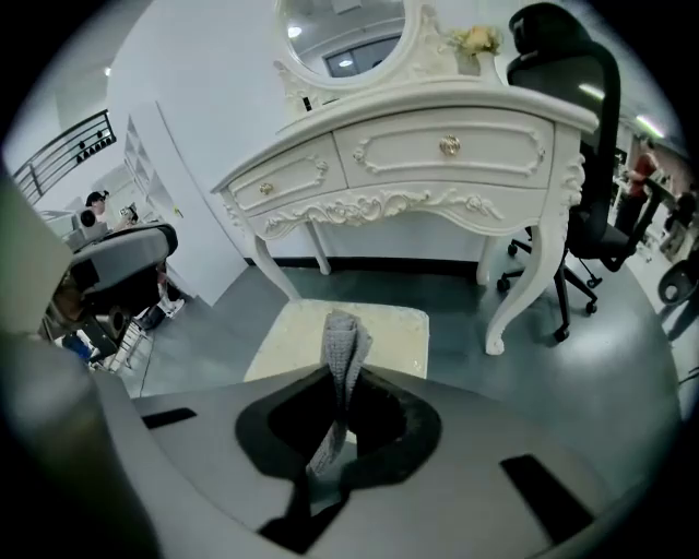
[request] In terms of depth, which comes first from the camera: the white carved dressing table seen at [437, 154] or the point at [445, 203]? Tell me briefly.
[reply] It looks like the white carved dressing table seen at [437, 154] is nearer.
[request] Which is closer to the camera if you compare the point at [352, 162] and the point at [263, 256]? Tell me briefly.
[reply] The closer one is the point at [352, 162].
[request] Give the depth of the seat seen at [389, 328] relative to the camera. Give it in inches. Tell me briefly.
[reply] 11.2 inches from the camera.
